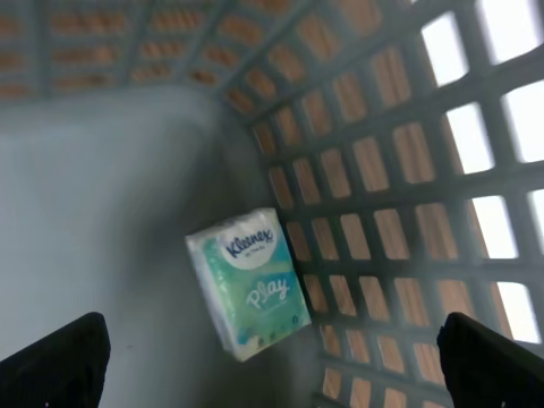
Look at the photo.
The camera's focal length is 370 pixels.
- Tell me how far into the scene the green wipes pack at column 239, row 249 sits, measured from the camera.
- Close to 20.2cm.
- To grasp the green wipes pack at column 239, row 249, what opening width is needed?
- I'd say 5.3cm.
